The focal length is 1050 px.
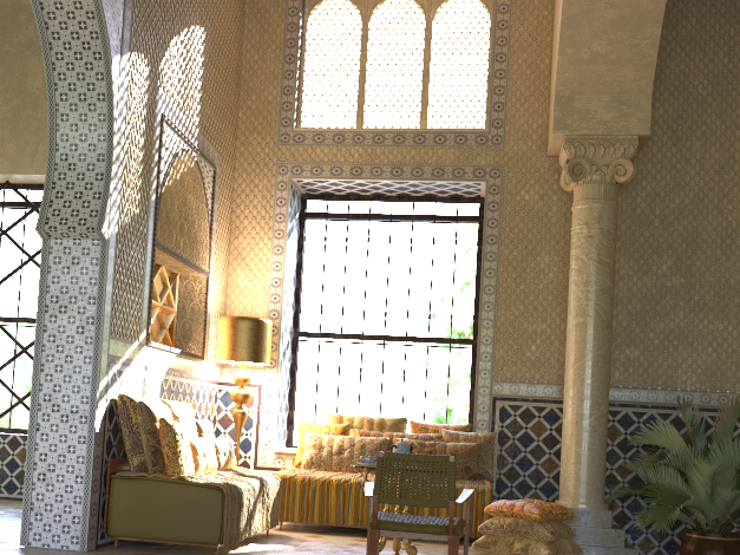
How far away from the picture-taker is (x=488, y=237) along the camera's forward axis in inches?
590

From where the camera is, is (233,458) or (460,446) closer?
(233,458)

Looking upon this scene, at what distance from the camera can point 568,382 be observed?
13812mm

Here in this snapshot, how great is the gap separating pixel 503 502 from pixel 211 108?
6.44 metres

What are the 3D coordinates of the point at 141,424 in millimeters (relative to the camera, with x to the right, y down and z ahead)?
(-2373, 1518, 10617)

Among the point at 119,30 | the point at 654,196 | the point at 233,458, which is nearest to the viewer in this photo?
the point at 119,30

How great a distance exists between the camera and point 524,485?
1443 centimetres

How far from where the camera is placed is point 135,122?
11.2 meters

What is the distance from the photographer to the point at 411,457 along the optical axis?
27.2 ft

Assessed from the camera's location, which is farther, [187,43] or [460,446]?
[460,446]

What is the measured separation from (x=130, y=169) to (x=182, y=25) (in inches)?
101

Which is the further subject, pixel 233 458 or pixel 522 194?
pixel 522 194

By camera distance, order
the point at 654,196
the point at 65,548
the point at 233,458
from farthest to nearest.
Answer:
the point at 654,196 > the point at 233,458 > the point at 65,548

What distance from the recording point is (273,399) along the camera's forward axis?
589 inches

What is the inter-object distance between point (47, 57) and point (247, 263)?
18.1 feet

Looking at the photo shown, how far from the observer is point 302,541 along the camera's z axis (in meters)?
12.2

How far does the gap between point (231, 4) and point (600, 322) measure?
22.3 ft

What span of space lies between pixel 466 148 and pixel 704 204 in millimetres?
3306

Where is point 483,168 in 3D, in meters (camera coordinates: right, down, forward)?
(1.59, -1.53, 15.15)

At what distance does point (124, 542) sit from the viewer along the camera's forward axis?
430 inches

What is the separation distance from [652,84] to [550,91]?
1.64m

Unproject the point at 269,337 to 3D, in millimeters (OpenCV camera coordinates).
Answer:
(-1376, 816, 14263)

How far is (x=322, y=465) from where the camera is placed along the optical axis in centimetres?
1398
